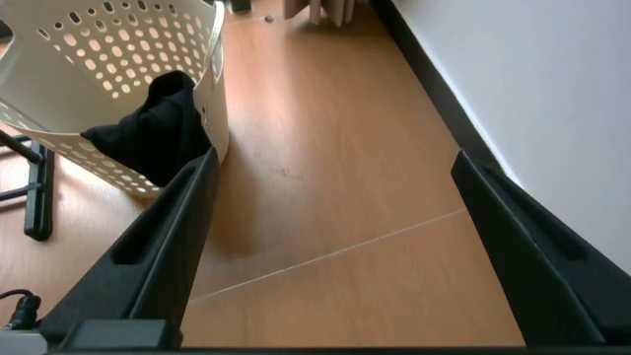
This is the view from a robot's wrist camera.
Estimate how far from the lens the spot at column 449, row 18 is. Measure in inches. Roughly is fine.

It's about 31 inches away.

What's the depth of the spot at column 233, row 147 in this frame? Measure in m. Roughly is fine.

The spot at column 233, row 147 sits about 0.83 meters away.

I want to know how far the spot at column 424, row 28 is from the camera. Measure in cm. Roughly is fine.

Depth: 88 centimeters.

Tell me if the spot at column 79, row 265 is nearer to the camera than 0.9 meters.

yes

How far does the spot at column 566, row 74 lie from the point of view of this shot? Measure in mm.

The depth is 567 millimeters.

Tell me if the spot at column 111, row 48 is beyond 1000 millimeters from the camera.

no

